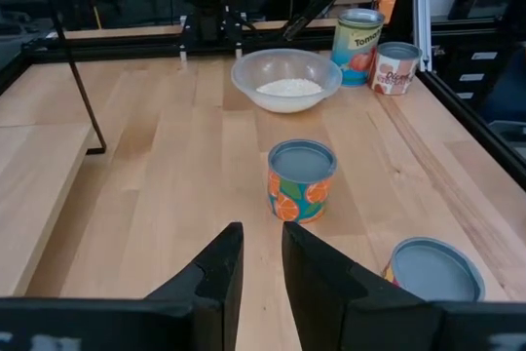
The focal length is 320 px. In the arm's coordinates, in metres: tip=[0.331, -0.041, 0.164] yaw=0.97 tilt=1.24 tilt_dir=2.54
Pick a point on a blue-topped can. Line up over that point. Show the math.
Blue-topped can: at (359, 27)
Where the gripper would land: below the picture
Error right in the picture ≈ 0.172 m
Error up in the picture ≈ 0.409 m
Picture right, in the arm's axes = (cos(yaw), sin(yaw)) = (cos(0.97), sin(0.97)) = (0.565, 0.825)
Picture up, in the arm's axes = (-sin(yaw), cos(yaw)) = (-0.825, 0.565)
Move = error right × picture right + error up × picture up = 0.172 × (0.565, 0.825) + 0.409 × (-0.825, 0.565) = (-0.240, 0.373) m
New position = tip + move = (0.331, -0.041) + (-0.240, 0.373) = (0.091, 0.332) m
Length of the move = √((-0.240)² + 0.373²) = 0.444 m
Lined up before the move (within 0.02 m)? 0.444 ≥ 0.02, so no
